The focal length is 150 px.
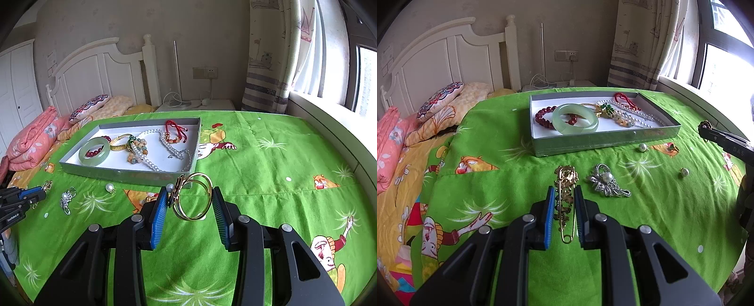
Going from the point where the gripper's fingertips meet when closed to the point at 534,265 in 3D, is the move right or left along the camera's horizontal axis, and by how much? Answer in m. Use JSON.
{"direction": "left", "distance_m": 0.027}

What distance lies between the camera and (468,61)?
682mm

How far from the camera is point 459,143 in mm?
214

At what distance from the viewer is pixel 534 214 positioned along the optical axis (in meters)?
0.08

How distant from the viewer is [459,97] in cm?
61.7

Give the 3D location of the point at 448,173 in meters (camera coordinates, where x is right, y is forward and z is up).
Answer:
(-0.177, 0.167, -0.029)

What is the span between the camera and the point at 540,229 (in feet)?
0.23

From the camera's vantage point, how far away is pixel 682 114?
0.34 m

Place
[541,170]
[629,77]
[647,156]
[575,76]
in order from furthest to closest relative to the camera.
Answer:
[575,76]
[629,77]
[647,156]
[541,170]

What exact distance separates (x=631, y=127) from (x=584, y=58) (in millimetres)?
945

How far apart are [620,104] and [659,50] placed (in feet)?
1.67

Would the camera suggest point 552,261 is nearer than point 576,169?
Yes

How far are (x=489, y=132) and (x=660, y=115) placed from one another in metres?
0.37

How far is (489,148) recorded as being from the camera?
213mm

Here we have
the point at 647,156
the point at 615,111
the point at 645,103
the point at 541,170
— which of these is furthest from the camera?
the point at 645,103

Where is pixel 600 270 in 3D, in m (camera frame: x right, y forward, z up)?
(0.032, 0.095, -0.102)

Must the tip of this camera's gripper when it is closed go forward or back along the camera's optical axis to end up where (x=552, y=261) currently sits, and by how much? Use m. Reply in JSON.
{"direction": "back", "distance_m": 0.027}

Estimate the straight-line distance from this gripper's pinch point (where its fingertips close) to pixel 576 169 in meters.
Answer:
0.06

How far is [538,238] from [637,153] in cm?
19.6

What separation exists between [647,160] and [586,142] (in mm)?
100

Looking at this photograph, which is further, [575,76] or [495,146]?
[575,76]

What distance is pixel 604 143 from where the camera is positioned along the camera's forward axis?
20.7 cm

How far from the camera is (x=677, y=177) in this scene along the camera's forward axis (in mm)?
167

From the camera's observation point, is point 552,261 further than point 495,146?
No

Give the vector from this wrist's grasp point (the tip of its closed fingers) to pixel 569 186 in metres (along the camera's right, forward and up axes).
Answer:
(0.004, -0.006, 0.007)

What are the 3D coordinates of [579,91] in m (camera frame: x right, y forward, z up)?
(0.035, 0.316, 0.149)

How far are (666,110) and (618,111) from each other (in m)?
0.21
